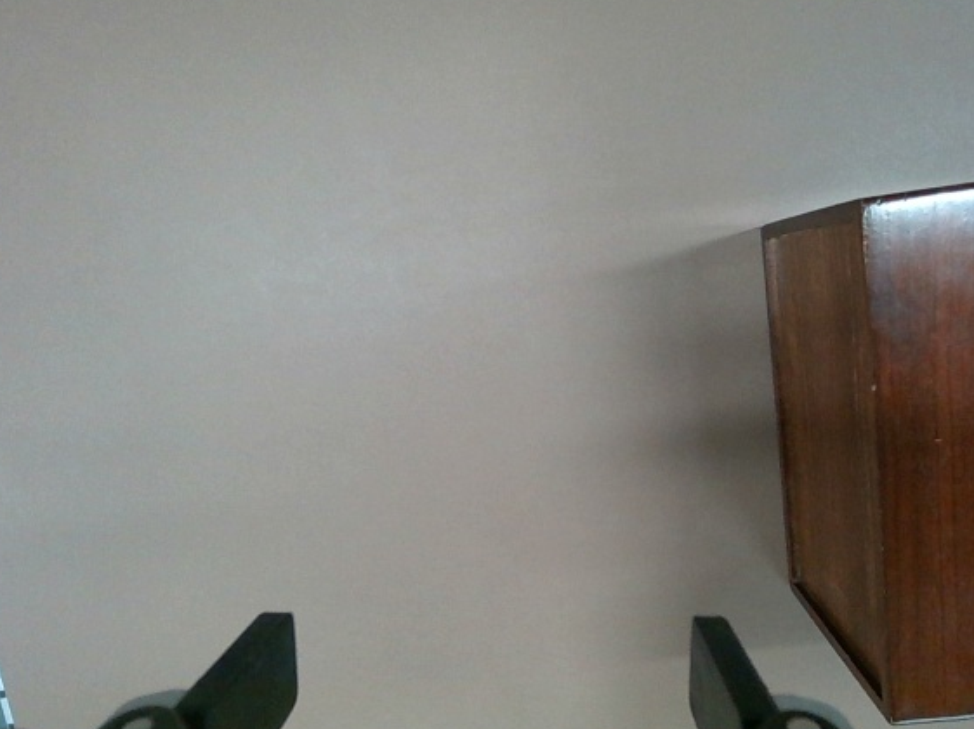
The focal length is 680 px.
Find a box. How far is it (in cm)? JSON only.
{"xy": [947, 443], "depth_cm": 41.2}
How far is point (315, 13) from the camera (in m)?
0.589
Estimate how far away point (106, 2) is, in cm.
59.6
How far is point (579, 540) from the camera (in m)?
0.658
